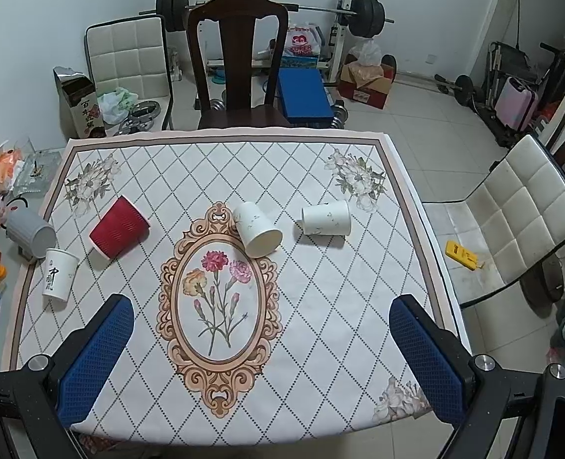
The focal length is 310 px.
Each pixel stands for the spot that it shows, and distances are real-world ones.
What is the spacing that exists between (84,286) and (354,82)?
220.3 centimetres

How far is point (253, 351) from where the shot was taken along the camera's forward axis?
491 mm

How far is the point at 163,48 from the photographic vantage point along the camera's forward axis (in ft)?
3.84

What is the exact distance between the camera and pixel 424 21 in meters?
2.03

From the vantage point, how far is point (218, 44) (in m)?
2.11

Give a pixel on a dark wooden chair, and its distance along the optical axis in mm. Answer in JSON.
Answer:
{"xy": [237, 66], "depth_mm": 1197}

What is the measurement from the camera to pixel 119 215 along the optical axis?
516mm

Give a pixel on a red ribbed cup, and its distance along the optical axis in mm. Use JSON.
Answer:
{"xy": [119, 227], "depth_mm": 516}

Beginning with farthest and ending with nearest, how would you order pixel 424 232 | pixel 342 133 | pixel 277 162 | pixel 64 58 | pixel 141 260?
pixel 64 58 → pixel 342 133 → pixel 277 162 → pixel 424 232 → pixel 141 260

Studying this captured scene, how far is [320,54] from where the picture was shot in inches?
83.25

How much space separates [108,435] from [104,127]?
3.984 feet

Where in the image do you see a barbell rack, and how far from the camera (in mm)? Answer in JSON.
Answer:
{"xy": [344, 11], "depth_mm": 1702}

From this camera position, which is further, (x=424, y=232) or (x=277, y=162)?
(x=277, y=162)

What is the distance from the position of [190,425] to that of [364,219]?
1.755ft

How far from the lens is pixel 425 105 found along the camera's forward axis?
2.38 metres

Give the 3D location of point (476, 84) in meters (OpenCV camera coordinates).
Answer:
(2.119, -1.497, 2.524)

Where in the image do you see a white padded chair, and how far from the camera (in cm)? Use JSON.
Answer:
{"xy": [512, 215], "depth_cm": 90.6}

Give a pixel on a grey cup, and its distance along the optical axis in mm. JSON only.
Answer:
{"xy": [31, 233], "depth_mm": 465}

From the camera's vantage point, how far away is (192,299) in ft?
1.73

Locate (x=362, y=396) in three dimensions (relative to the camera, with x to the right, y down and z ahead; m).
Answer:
(0.141, 0.289, 0.461)

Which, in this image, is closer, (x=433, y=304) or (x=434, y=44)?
(x=433, y=304)

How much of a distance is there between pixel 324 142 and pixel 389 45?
7.177ft
